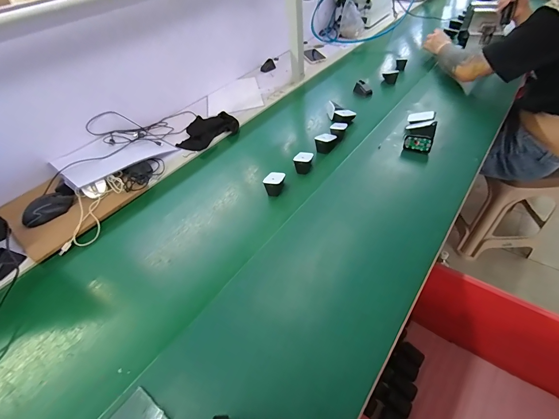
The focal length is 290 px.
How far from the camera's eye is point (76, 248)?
26.30 inches

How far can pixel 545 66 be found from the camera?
2.758 ft

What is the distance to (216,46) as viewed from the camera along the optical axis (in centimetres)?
123.1

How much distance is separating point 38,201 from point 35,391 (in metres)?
0.472

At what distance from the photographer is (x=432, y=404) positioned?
75.1cm

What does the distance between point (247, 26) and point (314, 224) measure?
1014 millimetres

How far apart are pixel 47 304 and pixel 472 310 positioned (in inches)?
40.06

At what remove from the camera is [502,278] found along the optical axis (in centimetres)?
134.6

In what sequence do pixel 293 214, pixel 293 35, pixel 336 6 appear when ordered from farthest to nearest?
pixel 336 6, pixel 293 35, pixel 293 214

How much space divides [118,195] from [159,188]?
104 millimetres

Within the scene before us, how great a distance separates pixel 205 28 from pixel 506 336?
1427mm

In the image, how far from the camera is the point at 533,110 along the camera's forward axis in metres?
0.915

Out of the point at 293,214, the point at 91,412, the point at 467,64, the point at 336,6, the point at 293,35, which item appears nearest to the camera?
the point at 91,412

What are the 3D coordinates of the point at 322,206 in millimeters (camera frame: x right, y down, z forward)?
(109, -7, 730)

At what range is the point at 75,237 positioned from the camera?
67.9 cm

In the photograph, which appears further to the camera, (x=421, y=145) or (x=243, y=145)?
(x=243, y=145)

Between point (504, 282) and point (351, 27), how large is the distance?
4.757ft

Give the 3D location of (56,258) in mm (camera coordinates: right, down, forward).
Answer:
(-508, 113, 651)

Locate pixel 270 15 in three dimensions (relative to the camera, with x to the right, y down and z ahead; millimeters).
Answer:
(-40, -855, 1259)

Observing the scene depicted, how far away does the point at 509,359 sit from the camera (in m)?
0.741

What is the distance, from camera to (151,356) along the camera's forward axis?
1.850ft

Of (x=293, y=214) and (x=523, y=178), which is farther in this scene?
(x=523, y=178)

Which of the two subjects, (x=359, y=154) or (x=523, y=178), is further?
(x=523, y=178)
